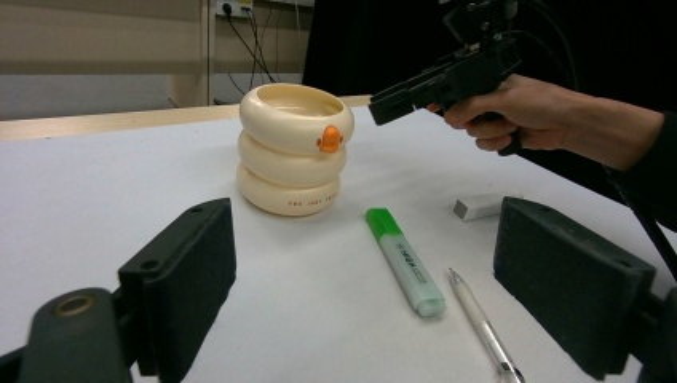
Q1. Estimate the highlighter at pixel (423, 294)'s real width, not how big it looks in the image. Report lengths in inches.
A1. 1.0

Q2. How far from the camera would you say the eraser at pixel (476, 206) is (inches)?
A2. 14.8

